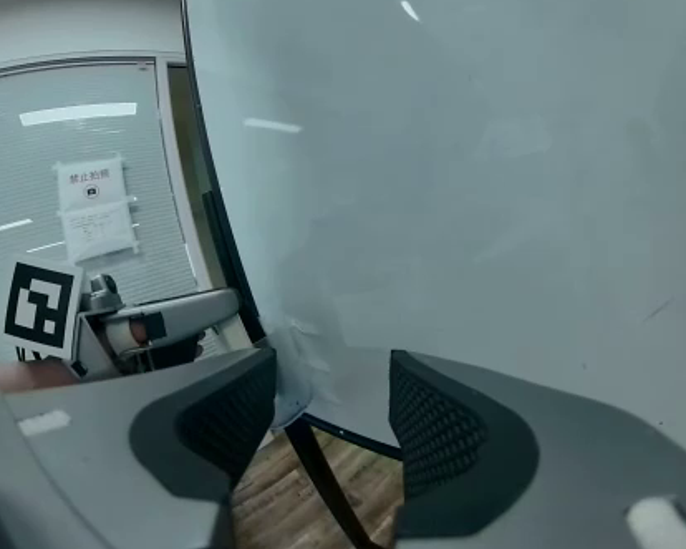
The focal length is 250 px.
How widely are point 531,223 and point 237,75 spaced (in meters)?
0.281

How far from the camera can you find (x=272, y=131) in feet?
0.622

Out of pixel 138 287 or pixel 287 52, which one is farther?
pixel 138 287

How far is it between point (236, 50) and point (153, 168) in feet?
3.975

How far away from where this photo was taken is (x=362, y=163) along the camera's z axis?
150 mm

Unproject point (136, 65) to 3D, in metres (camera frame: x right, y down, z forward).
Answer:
(-1.179, -1.139, 0.853)

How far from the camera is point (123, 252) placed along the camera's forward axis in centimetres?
91.8

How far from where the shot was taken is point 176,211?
3.573ft

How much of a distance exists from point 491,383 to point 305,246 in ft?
0.561

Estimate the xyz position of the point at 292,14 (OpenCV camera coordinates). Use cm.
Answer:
(-3.9, -20.4, 13.2)

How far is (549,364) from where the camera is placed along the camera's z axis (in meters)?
0.120

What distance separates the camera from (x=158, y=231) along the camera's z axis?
1030 millimetres

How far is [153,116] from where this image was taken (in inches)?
38.13

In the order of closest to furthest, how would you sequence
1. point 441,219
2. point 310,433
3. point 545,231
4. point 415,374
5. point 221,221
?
point 415,374, point 545,231, point 441,219, point 221,221, point 310,433

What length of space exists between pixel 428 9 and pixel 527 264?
147 millimetres

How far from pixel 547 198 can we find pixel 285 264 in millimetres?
208

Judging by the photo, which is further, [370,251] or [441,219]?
[370,251]

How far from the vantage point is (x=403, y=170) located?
0.136 metres

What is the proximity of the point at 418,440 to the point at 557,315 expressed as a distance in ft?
0.317

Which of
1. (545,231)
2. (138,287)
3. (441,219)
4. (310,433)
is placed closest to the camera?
(545,231)

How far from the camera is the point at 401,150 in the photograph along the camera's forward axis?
13.1cm

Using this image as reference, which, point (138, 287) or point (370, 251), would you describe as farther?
point (138, 287)

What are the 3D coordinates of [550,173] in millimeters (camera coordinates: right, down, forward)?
(97, -43, 91)
